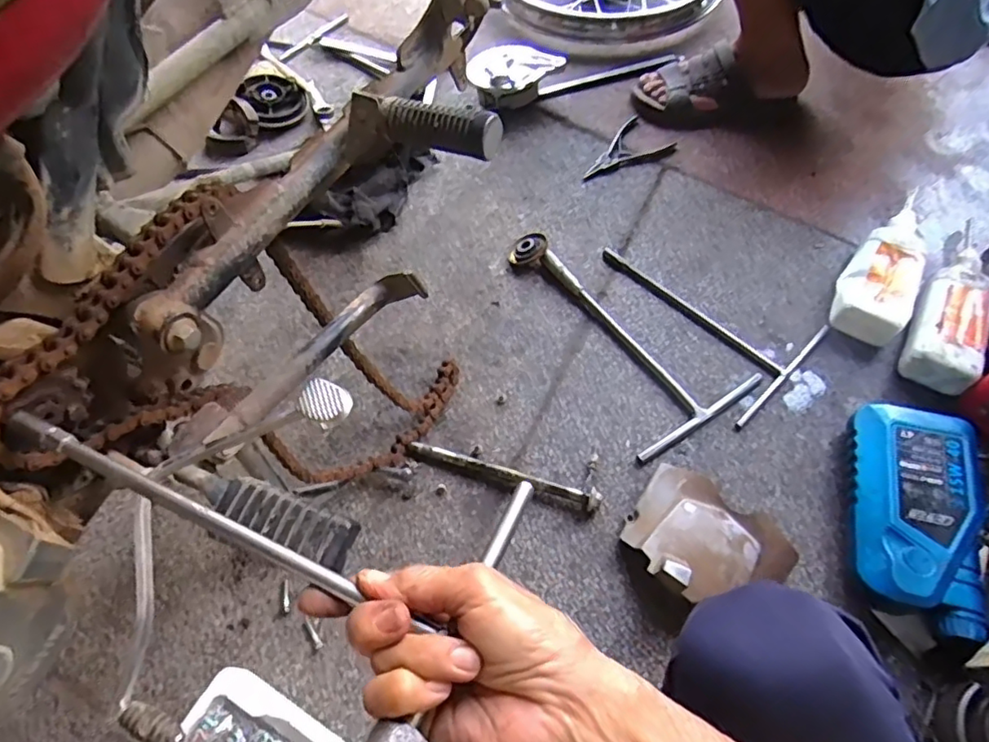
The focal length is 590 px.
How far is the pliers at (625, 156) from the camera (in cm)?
94.6
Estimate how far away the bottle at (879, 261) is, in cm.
79.7
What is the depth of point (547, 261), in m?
0.77
